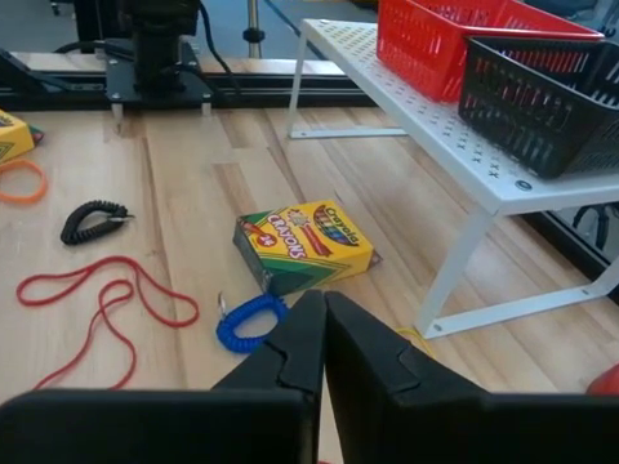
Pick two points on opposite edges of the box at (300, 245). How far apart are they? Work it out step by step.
Actual span ~ 10.1 cm
Edges: (245, 259), (360, 232)
Apparent span = sqrt((360 - 245)**2 + (259 - 232)**2) = 118 px
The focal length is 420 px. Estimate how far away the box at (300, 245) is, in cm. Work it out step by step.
Depth = focal length * actual span / apparent span = 420 * 10.1 / 118 = 35.9 cm
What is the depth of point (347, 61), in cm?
36.3
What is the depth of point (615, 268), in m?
0.38
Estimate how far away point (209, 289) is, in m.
0.33
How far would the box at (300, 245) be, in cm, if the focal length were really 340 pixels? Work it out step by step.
Depth = focal length * actual span / apparent span = 340 * 10.1 / 118 = 29.1 cm
